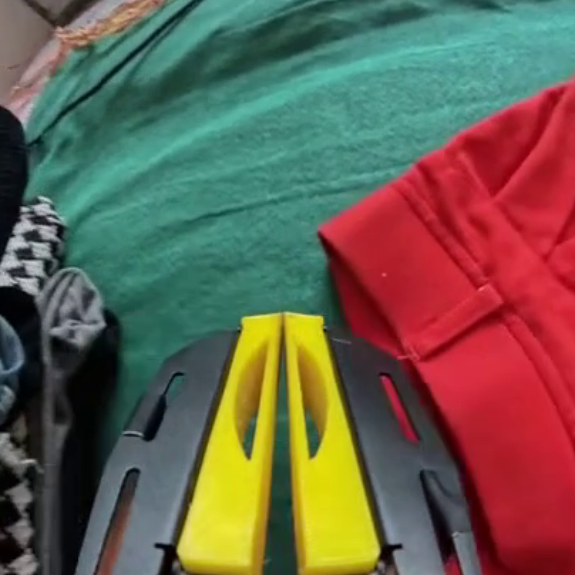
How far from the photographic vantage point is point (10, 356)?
0.19m

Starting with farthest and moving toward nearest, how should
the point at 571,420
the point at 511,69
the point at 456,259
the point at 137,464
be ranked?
1. the point at 511,69
2. the point at 456,259
3. the point at 571,420
4. the point at 137,464

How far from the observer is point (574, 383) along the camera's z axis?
0.452ft

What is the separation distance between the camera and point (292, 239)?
252 mm

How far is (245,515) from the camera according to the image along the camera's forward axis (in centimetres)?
6.5

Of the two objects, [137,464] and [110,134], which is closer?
[137,464]

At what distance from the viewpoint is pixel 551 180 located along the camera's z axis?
0.17 meters

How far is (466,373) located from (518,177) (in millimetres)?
101

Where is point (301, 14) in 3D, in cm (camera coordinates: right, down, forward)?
(1.2, -24.6, 31.8)

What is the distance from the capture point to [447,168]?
7.51 inches

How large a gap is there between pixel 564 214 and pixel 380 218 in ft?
0.30

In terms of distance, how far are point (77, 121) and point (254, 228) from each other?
1.009ft

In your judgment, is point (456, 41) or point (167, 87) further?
point (167, 87)

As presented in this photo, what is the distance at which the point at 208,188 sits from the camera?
30.0 centimetres

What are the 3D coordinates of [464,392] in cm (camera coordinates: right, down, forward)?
(7.7, 4.4, 15.9)

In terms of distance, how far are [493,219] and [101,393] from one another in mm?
276

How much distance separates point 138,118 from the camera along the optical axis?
0.38 meters

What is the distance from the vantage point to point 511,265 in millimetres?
166

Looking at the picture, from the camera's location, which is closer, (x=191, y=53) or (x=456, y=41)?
(x=456, y=41)

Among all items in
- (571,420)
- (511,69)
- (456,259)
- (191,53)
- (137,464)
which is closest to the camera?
(137,464)

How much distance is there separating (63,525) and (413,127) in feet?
1.15

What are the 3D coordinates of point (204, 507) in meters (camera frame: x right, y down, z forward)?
(-0.016, 0.040, 0.066)
